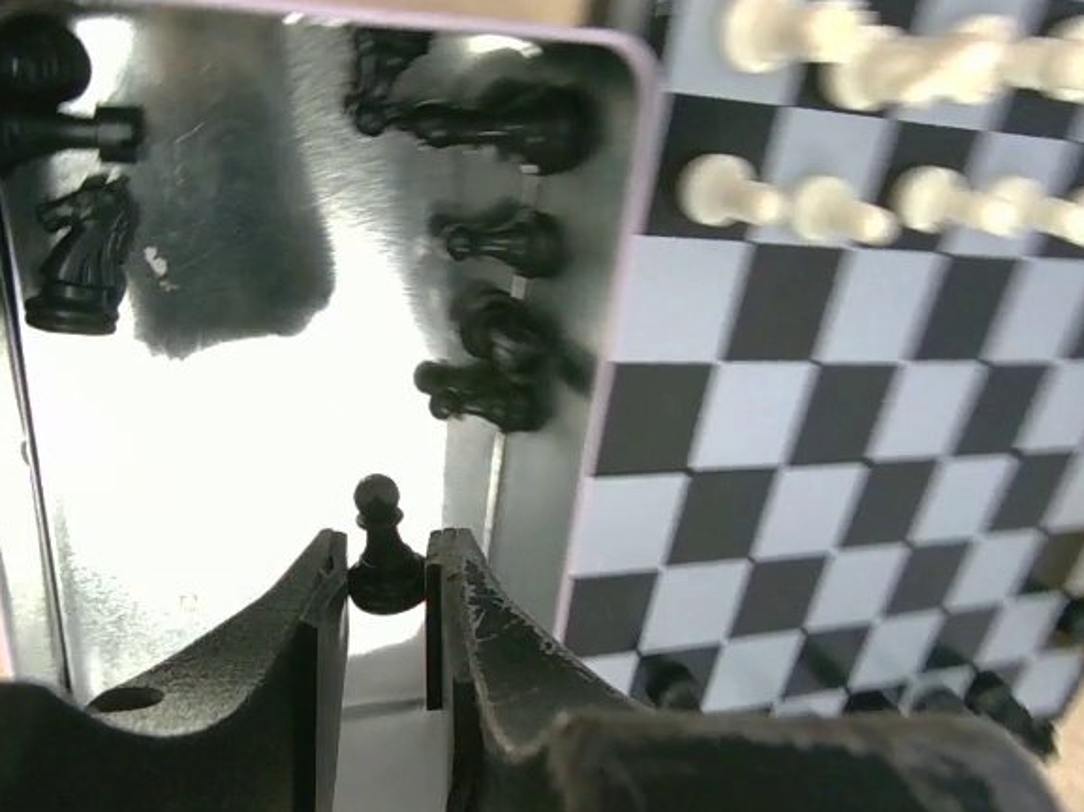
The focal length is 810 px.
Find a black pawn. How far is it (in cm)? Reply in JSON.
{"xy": [389, 570], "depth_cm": 13.8}
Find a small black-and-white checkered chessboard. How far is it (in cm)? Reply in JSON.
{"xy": [910, 420], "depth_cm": 24.0}
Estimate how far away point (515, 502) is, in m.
0.210
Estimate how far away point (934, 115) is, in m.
0.196
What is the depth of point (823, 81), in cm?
18.3
